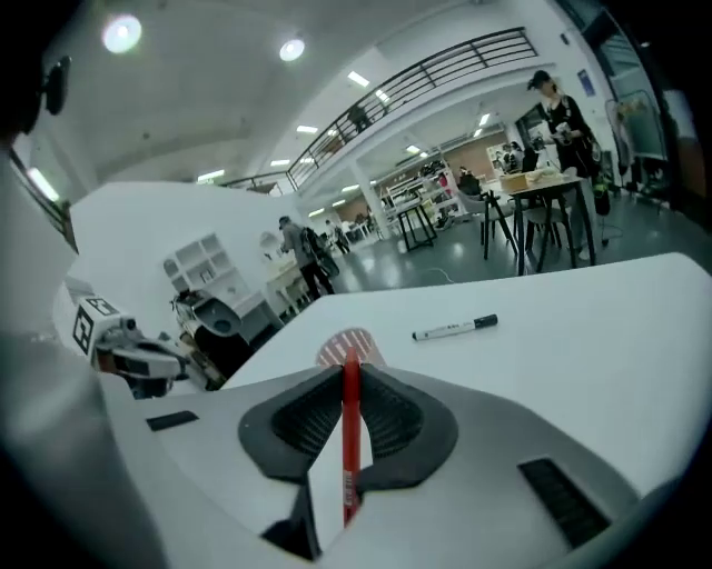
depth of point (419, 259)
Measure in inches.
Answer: around 97.6 inches
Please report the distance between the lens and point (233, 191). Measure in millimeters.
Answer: around 2542 millimeters
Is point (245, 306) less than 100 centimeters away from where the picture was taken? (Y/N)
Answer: N
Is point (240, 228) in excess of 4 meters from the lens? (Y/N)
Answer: N
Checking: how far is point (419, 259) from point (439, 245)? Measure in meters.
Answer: around 0.499 meters
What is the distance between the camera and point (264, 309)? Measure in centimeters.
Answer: around 262.1 centimeters
